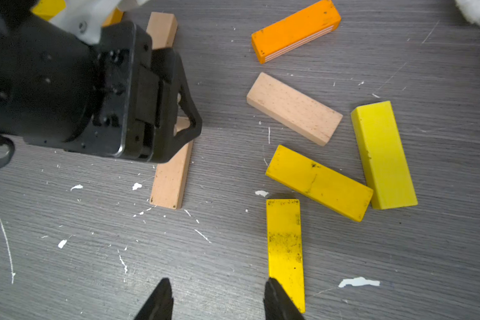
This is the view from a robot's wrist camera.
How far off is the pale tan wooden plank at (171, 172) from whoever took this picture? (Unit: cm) 21.7
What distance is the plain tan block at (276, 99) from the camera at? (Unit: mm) 211
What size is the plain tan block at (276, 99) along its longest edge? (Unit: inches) 3.5
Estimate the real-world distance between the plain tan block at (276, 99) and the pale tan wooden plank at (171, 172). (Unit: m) 0.127
